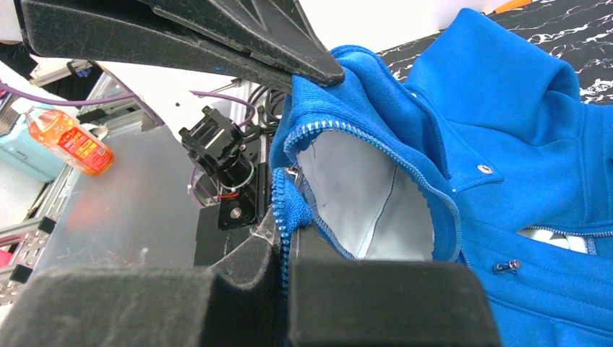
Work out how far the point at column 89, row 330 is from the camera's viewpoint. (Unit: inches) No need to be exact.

1

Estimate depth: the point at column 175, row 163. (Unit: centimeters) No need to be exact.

67

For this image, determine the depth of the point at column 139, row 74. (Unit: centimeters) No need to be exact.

43

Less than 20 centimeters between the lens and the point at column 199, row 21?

yes

